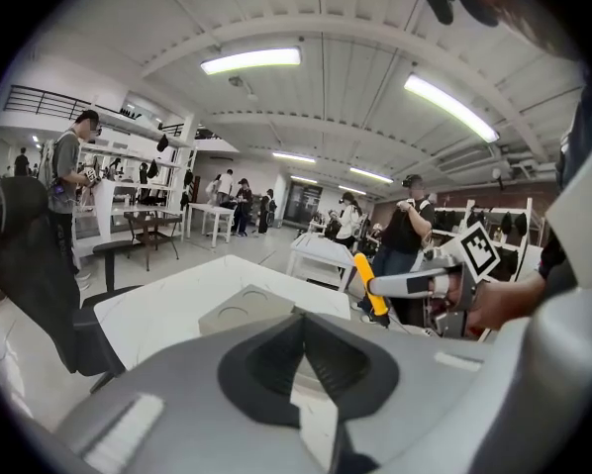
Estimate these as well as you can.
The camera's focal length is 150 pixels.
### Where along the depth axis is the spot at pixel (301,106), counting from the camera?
~7.2 feet

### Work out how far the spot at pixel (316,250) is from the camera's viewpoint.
~4.4 feet

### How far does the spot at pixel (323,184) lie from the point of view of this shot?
~15.9 feet

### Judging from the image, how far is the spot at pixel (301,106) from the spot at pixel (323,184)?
~9.3 feet

